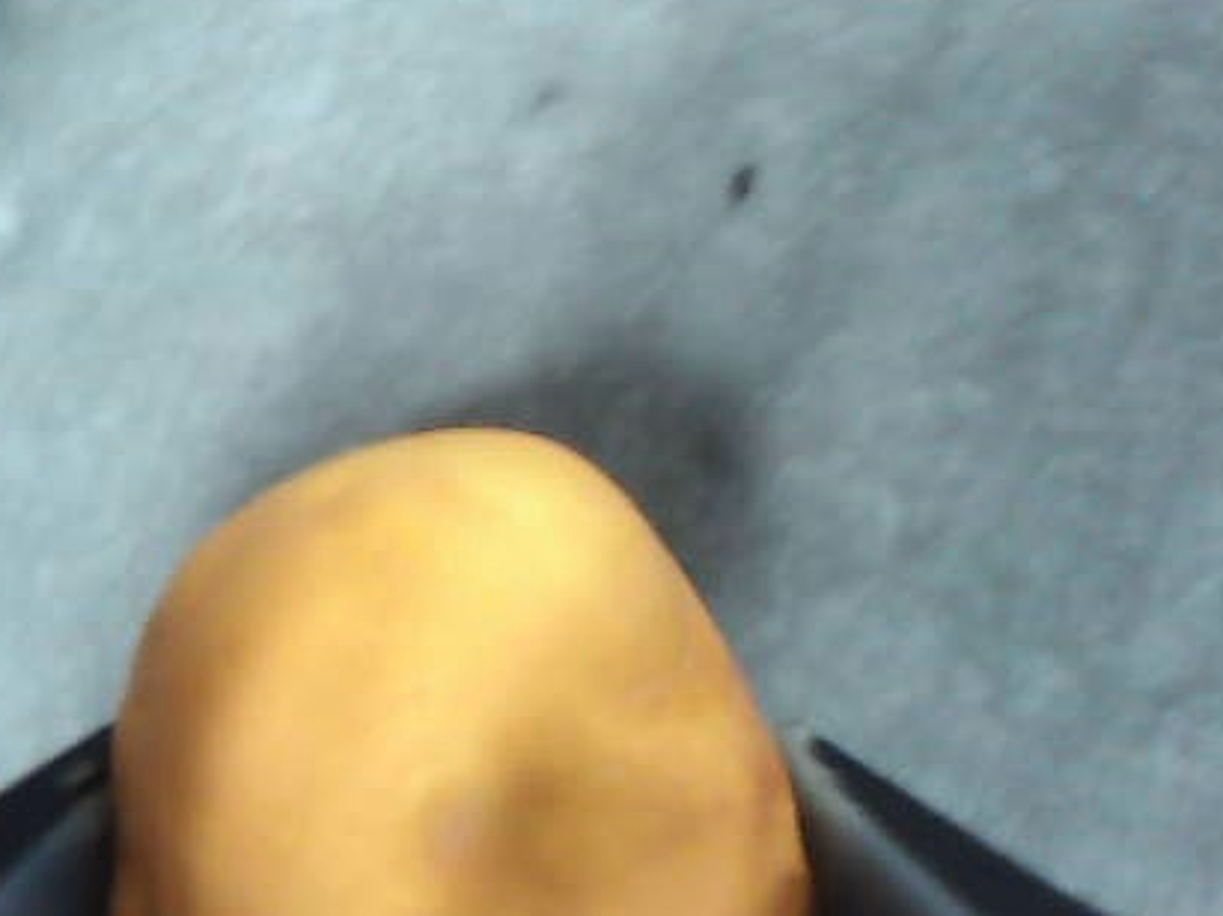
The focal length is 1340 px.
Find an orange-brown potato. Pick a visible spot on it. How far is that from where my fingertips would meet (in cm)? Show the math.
Where the fingertips would meet: at (456, 757), depth ≈ 13.4 cm
Orange-brown potato: at (456, 822), depth ≈ 8.9 cm
Forward = object depth - fingertip depth = 8.9 - 13.4 = -4.5 cm
Right of the fingertips ≈ 0.0 cm
Down from the fingertips ≈ -0.4 cm
Distance = √(forward² + right² + down²) = √((-4.5)² + 0.0² + (-0.4)²) = 4.5 cm
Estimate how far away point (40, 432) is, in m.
0.155
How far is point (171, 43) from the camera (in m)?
0.155
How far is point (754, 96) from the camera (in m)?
0.154
